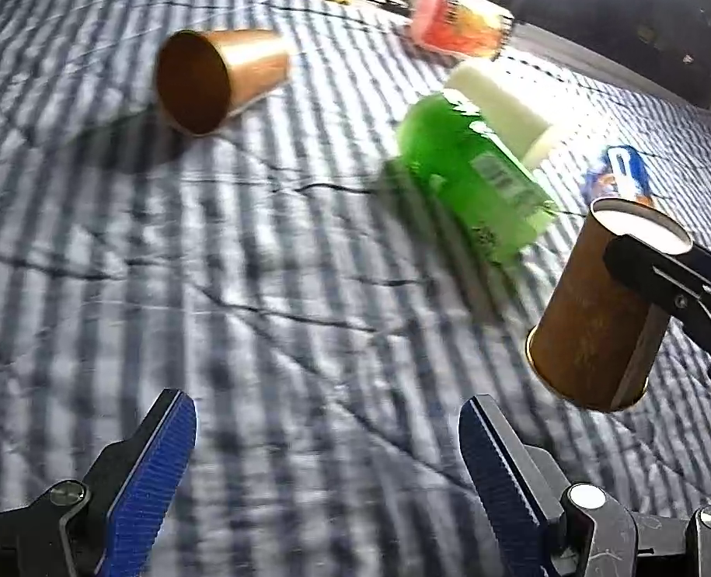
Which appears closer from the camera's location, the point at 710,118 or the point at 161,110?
the point at 161,110

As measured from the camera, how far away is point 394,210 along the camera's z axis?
324 mm

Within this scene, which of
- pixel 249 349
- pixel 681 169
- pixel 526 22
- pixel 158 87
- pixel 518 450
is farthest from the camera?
pixel 526 22

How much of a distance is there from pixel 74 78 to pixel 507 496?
1.294 ft

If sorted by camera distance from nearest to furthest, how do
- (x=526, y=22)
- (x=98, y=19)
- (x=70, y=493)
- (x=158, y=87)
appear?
(x=70, y=493) < (x=158, y=87) < (x=98, y=19) < (x=526, y=22)

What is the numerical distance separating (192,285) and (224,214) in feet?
0.181

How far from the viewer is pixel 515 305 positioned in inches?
12.12

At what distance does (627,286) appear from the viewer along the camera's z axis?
0.561ft

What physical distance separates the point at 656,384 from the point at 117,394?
0.360 meters

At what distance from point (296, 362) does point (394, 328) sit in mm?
62

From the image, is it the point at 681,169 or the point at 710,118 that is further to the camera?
the point at 710,118

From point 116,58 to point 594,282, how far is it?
1.278 feet

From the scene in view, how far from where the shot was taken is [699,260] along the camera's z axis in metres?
0.195

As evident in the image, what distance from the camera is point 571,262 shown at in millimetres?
202

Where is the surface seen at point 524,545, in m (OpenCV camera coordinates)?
(0.032, 0.049, 0.077)

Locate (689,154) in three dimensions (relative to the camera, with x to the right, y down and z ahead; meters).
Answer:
(0.569, -0.217, 0.641)

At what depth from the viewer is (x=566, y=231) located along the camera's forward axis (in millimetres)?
381

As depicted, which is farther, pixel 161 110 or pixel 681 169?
pixel 681 169

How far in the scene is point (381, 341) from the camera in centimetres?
25.8

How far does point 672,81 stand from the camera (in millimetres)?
868

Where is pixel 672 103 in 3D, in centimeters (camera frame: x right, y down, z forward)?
(60.2, -33.7, 70.5)

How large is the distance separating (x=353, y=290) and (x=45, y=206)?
0.624 ft

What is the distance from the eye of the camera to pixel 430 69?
48.4 centimetres
